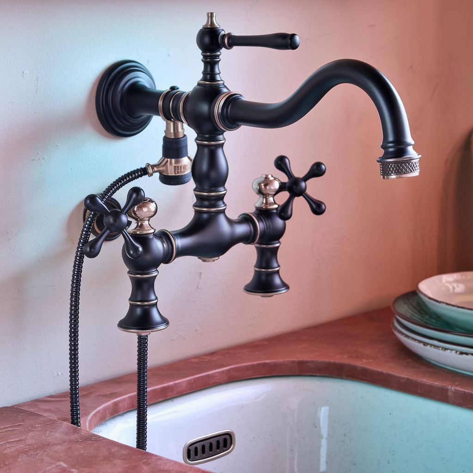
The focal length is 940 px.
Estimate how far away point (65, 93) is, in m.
1.025
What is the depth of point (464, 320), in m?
1.134
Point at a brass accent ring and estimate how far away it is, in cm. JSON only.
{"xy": [142, 331], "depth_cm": 93.4}
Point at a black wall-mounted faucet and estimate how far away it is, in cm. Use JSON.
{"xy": [212, 165], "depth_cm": 97.9}
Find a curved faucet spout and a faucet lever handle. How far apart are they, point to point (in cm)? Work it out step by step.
Curved faucet spout: at (318, 90), depth ≈ 86.9 cm
Faucet lever handle: at (263, 41), depth ≈ 90.6 cm
Difference in the image plane ≈ 7.3 cm
Depth difference = 90.6 - 86.9 = 3.7 cm
Distance = √(difference in the image plane² + depth difference²) = √(7.3² + 3.7²) = 8.2 cm
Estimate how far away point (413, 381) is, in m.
1.097
